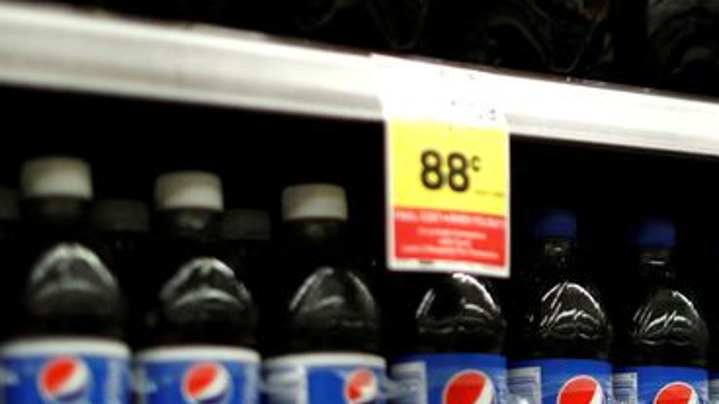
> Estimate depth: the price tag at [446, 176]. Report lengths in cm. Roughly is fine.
163
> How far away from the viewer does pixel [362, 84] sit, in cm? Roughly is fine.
161
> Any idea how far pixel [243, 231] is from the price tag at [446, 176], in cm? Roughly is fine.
14
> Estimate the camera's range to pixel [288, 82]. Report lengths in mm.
1577
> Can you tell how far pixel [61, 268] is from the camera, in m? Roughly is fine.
1.57
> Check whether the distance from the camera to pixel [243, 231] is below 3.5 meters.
yes
